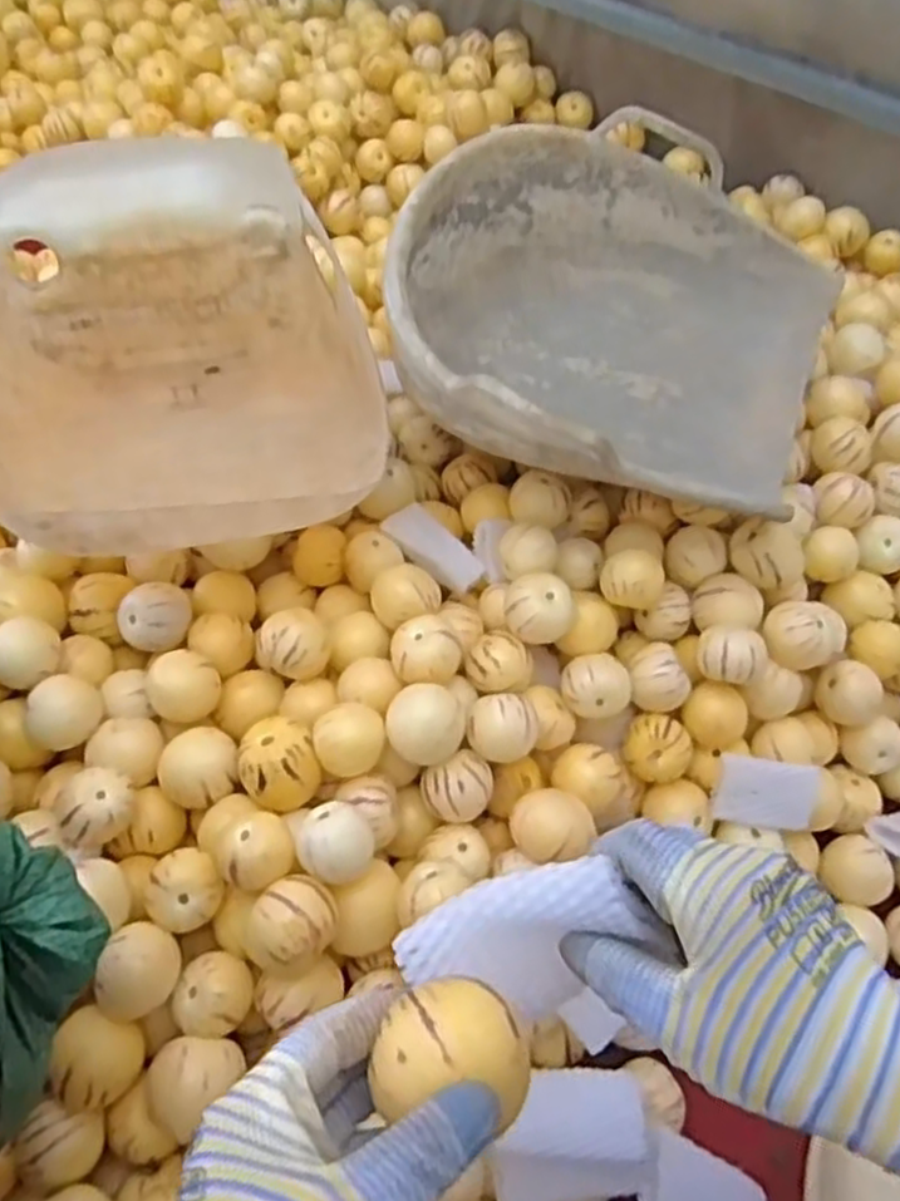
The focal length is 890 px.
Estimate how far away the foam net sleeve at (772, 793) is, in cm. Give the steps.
Opposite edges: (715, 786), (817, 803)
True size ≈ 8.7 cm
Apparent size = √((817 - 715)² + (803 - 786)²) = 103 px
Depth = focal length · true size / apparent size = 890 · 8.7 / 103 = 75.2 cm
